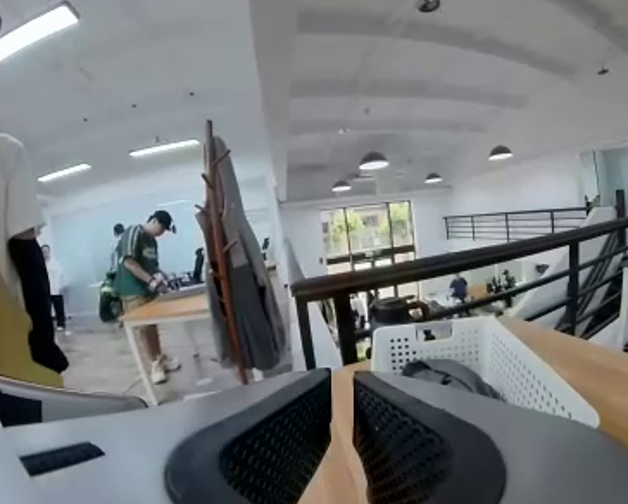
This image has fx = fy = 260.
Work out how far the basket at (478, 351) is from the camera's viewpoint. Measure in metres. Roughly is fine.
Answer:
0.46 metres
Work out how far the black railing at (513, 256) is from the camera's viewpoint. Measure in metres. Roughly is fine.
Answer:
0.97 metres
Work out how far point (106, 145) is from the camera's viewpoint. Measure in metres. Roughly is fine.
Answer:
4.17 metres
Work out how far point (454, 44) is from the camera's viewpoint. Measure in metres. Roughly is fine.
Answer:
2.80 metres
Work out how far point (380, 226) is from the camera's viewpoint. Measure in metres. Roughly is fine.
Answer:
6.94 metres
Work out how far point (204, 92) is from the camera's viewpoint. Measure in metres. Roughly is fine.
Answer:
3.58 metres
